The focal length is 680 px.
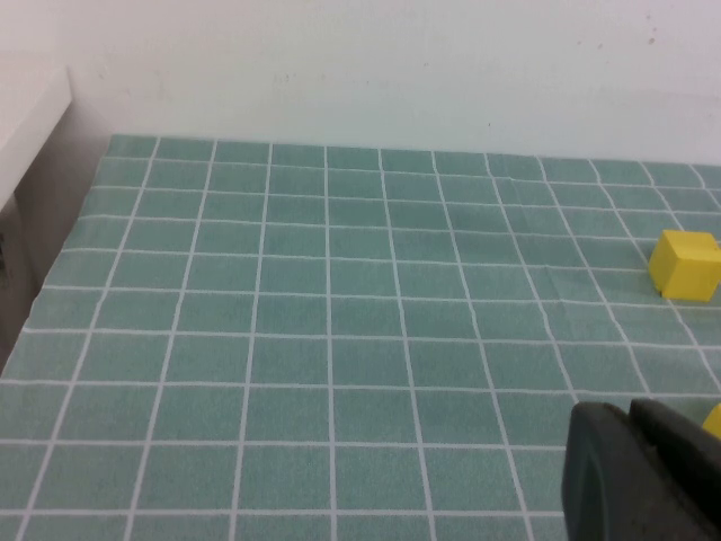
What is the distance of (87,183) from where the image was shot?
2.190 feet

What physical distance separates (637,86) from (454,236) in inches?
9.62

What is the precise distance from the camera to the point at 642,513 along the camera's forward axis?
0.080 metres

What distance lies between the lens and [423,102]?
2.081 ft

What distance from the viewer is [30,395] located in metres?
0.391

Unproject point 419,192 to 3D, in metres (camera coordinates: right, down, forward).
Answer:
(0.050, -0.076, 0.603)

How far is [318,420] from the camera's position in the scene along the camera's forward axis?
1.294 feet

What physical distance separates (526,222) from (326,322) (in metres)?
0.217

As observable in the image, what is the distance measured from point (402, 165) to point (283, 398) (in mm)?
303

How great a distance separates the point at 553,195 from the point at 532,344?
0.674 feet

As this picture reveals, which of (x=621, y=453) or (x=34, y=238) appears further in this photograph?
(x=34, y=238)

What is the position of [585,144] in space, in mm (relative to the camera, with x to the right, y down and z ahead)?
(216, -130, 672)

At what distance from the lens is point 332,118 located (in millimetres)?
639

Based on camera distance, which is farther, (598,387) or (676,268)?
(676,268)

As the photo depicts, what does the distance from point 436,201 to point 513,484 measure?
284 millimetres

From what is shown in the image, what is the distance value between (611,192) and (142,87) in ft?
1.417

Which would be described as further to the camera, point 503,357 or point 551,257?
point 551,257

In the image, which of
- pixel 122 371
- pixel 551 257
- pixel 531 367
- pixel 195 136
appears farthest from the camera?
pixel 195 136

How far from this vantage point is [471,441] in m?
0.394

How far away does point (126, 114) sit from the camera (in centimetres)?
62.5

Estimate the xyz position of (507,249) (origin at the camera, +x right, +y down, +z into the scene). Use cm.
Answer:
(11.5, -2.3, 54.6)

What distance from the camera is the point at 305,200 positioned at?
1.889 feet

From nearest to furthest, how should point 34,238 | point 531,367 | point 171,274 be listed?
point 531,367 < point 171,274 < point 34,238
